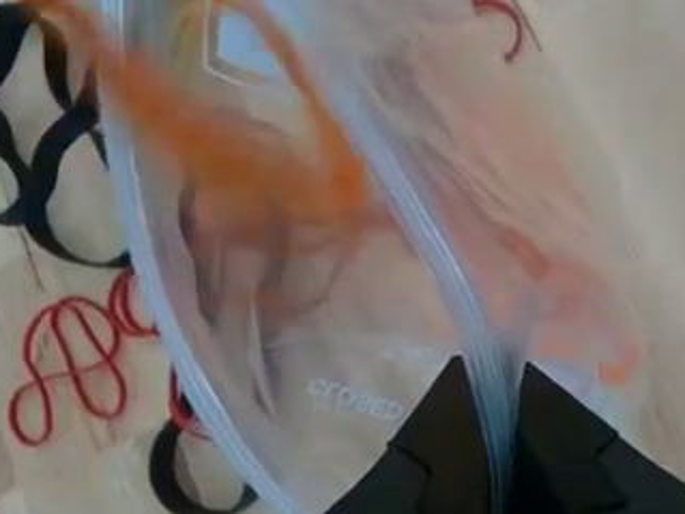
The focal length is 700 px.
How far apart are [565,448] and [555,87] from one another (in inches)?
9.19

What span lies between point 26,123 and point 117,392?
144mm

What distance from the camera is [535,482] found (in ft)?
0.226

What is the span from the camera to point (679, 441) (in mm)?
244

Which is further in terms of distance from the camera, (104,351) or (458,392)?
(104,351)

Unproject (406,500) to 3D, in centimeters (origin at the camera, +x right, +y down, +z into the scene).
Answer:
(0.6, 2.1, 6.1)

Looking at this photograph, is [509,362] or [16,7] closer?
[509,362]

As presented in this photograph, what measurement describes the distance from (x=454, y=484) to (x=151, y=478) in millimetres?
282

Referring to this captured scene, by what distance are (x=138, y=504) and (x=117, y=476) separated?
0.017 metres

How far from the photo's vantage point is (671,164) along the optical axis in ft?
0.841

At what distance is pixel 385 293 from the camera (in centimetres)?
18.6

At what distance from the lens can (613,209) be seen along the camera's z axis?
262 millimetres

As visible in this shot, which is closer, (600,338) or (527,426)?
(527,426)

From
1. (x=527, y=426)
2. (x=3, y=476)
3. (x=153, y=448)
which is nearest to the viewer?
(x=527, y=426)

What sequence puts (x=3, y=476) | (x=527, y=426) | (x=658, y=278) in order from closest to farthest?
(x=527, y=426) → (x=658, y=278) → (x=3, y=476)

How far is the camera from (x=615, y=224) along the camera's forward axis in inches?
10.27

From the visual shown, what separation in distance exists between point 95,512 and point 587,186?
0.852 ft

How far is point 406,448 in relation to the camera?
0.071 metres

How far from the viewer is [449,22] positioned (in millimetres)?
293

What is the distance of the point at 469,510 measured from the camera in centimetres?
6.0

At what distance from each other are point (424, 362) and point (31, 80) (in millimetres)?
281

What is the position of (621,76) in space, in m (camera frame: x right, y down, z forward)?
(0.111, -0.071, 0.267)

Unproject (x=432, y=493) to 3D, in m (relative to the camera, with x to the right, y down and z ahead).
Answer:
(0.008, 0.021, 0.062)
